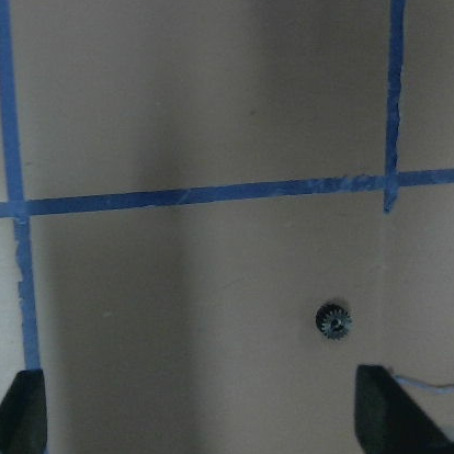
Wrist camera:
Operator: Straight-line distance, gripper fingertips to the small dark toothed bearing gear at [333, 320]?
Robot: 9 in.
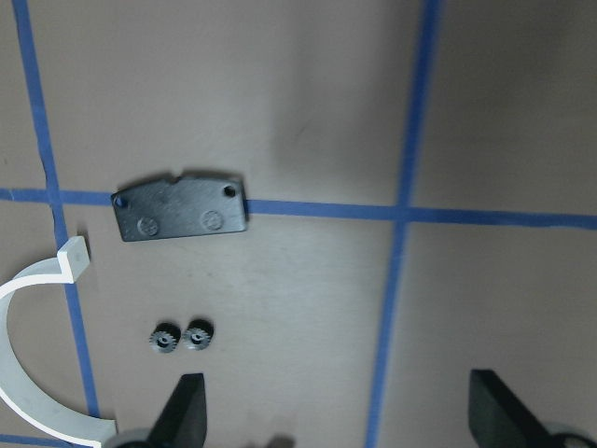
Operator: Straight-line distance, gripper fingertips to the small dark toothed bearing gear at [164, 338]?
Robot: 8 in.
